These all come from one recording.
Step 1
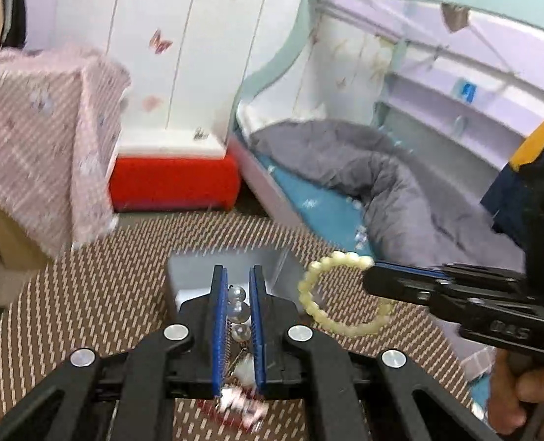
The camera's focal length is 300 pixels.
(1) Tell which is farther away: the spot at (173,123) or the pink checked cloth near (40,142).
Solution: The spot at (173,123)
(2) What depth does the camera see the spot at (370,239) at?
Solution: 107.5cm
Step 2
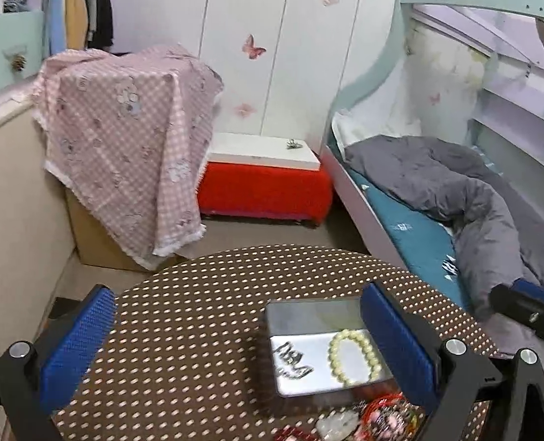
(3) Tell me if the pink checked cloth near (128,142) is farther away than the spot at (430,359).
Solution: Yep
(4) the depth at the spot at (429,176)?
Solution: 123.1cm
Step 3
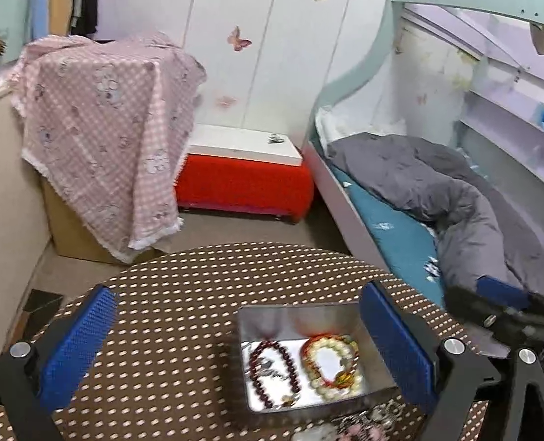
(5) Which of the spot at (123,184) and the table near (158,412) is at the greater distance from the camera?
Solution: The spot at (123,184)
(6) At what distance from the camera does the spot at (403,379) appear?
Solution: 7.7cm
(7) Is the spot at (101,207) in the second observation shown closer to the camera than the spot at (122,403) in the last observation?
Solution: Nope
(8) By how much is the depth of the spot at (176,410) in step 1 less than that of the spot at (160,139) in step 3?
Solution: 58.2cm
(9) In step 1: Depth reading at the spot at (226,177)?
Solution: 155.2cm
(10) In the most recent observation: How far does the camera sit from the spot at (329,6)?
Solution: 127.2cm
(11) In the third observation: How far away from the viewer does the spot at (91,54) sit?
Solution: 71.4cm
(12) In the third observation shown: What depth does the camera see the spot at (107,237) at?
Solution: 95.9cm
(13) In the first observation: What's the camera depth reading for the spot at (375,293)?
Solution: 17.4cm
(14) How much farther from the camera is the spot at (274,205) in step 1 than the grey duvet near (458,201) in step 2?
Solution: 26.7cm
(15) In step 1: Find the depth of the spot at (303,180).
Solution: 134.2cm
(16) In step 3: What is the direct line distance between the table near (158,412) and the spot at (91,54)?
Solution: 96.8cm
